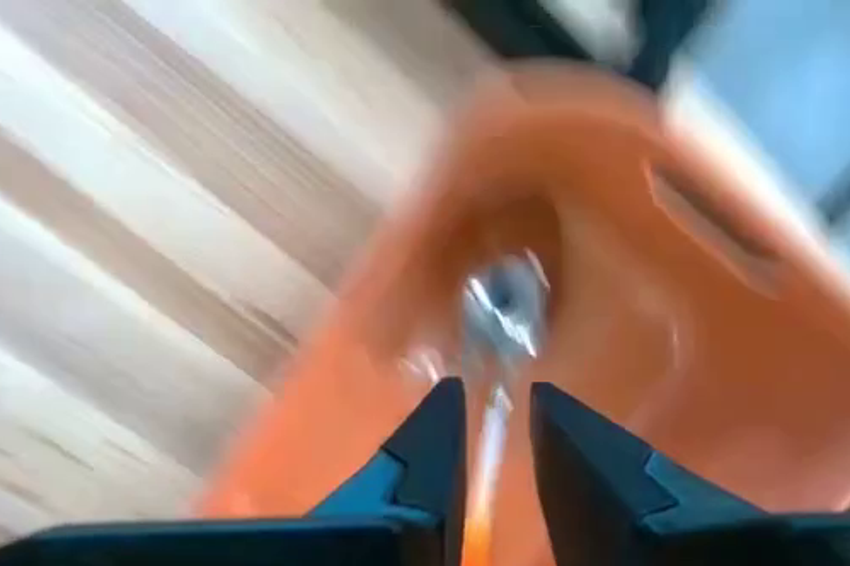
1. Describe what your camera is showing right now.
It's a blurry view down past two dark gripper fingers into an orange bin with a shiny metallic-looking item in it, next to a surface of light and brown wood strips.
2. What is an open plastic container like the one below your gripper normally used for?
Holding or carrying things
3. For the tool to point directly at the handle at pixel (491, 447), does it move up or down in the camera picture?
down
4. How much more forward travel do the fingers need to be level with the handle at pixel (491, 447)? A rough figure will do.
87 millimetres
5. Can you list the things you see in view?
I see an orange container, a shiny silvery object inside it, a striped wooden surface, and my dark gripper fingers.
